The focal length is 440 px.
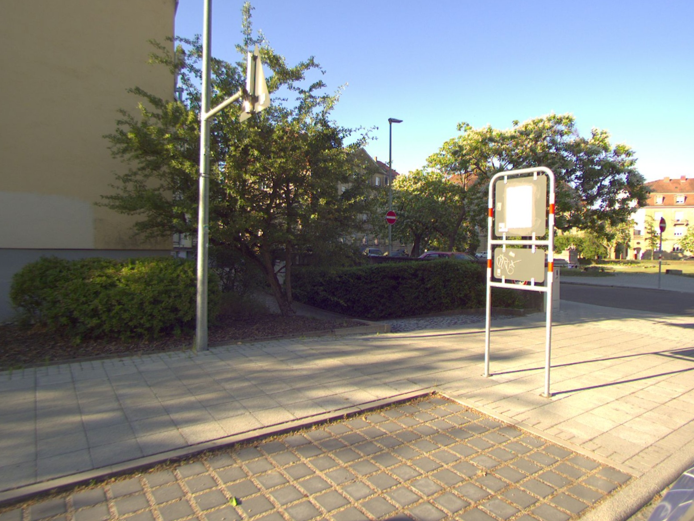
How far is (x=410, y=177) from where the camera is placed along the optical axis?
50339 millimetres

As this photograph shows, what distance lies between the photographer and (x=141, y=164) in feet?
22.4

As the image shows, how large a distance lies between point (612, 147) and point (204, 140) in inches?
1122

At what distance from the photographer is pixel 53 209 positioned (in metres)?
7.16

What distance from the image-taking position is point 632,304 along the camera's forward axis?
41.5 ft

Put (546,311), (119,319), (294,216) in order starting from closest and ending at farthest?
1. (119,319)
2. (294,216)
3. (546,311)

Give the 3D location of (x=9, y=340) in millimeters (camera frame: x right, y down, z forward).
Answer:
(-4191, 952, 5474)

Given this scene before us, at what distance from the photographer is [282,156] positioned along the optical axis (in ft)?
19.5

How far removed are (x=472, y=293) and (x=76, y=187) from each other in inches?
343

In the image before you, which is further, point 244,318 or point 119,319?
point 244,318

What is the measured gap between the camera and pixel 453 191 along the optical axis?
3829 cm

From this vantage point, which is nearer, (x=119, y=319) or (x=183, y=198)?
(x=119, y=319)

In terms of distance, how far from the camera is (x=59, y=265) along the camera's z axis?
6.03 m

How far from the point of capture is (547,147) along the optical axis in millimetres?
27295

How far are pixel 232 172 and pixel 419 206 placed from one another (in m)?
34.9

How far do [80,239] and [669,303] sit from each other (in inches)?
584

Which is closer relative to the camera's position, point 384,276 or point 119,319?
point 119,319

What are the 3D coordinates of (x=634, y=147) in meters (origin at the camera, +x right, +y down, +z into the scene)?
(17.41, -6.60, 26.86)

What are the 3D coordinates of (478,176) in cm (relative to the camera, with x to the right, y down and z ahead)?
(928, -572, 3123)

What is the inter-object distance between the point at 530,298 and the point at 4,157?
10.6 m

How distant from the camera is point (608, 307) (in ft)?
36.1

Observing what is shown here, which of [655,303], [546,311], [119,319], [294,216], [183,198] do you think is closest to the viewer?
[119,319]

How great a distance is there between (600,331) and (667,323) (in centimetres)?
197
